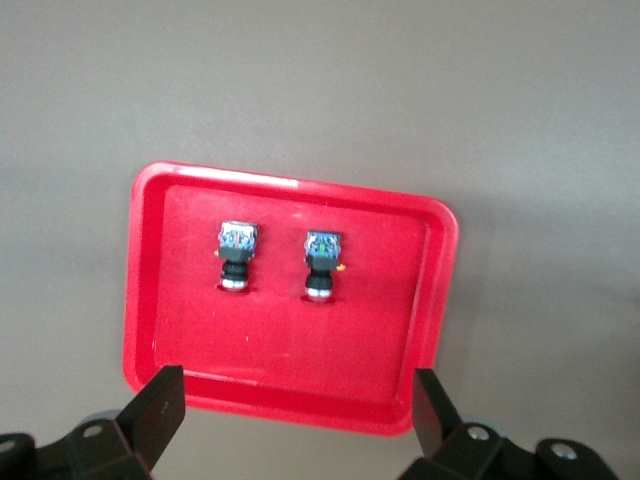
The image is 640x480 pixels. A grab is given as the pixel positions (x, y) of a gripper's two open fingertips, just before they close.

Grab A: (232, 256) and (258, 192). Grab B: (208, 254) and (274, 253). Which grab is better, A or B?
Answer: B

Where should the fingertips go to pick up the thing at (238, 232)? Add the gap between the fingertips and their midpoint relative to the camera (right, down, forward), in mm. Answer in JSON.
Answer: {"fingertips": [[215, 252], [267, 254]], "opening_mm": 56, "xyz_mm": [-88, 10, 419]}

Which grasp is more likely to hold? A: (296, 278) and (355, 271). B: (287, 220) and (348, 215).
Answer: A

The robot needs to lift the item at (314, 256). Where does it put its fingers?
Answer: [[296, 262], [353, 260]]

